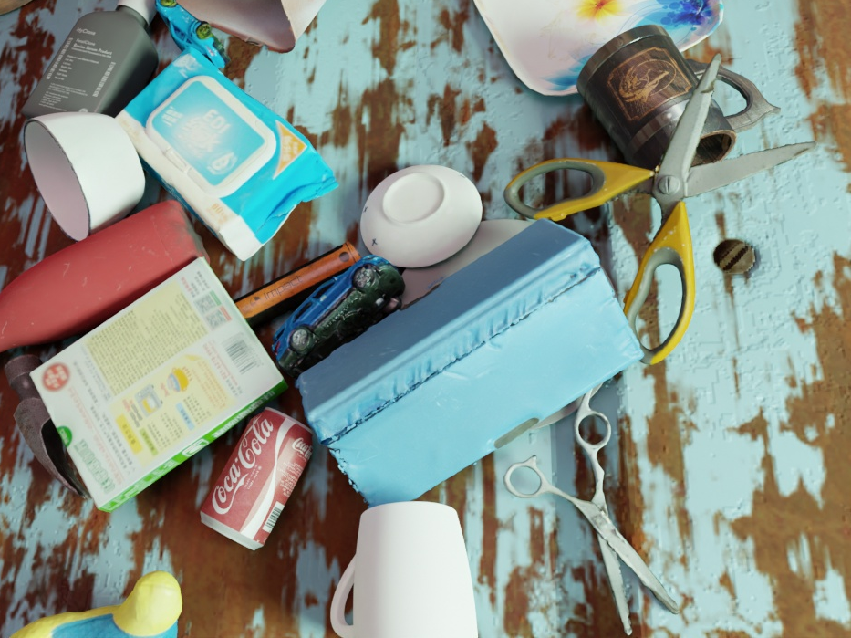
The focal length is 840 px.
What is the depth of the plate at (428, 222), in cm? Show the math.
Edge pixels: (360, 218), (482, 217)
Physical size across the line of sight ≈ 10.1 cm
Apparent size = √((482 - 360)² + (218 - 217)²) = 122 px
Distance from the camera = focal length · physical size / apparent size = 840 · 10.1 / 122 = 69.5 cm
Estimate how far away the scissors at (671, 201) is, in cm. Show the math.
Edge pixels: (623, 310), (815, 145)
Physical size across the line of sight ≈ 18.7 cm
Apparent size = √((815 - 623)² + (310 - 145)²) = 253 px
Distance from the camera = focal length · physical size / apparent size = 840 · 18.7 / 253 = 62.1 cm
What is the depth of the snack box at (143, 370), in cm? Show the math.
Edge pixels: (64, 446), (247, 321)
Physical size across the line of sight ≈ 17.3 cm
Apparent size = √((247 - 64)² + (446 - 321)²) = 222 px
Distance from the camera = focal length · physical size / apparent size = 840 · 17.3 / 222 = 65.5 cm
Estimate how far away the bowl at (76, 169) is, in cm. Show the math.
Edge pixels: (51, 113), (107, 226)
Physical size across the line of sight ≈ 11.2 cm
Apparent size = √((107 - 51)² + (226 - 113)²) = 126 px
Distance from the camera = focal length · physical size / apparent size = 840 · 11.2 / 126 = 74.7 cm
